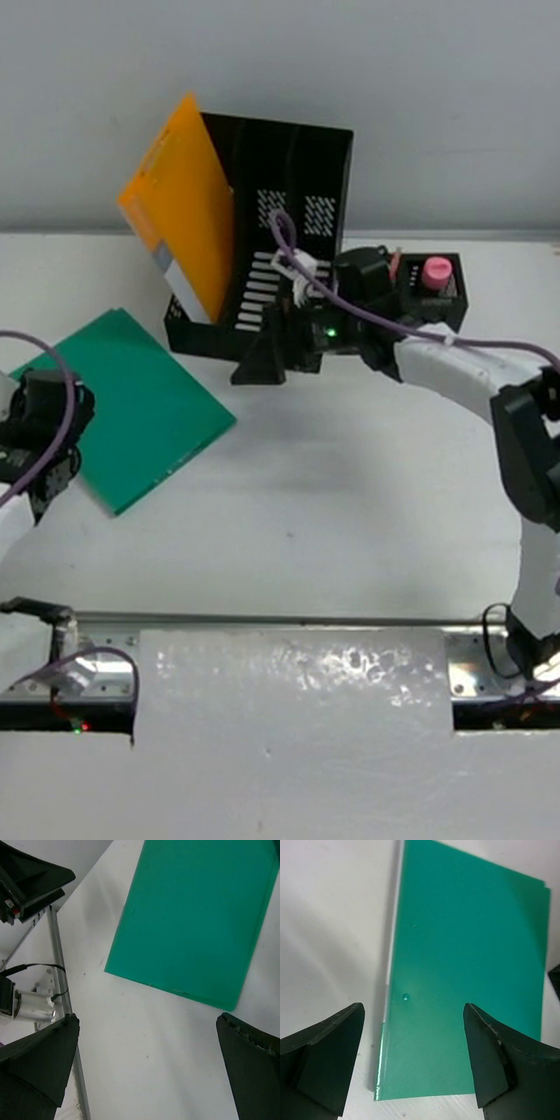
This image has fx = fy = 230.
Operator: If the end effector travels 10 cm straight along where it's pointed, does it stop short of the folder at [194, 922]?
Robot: Yep
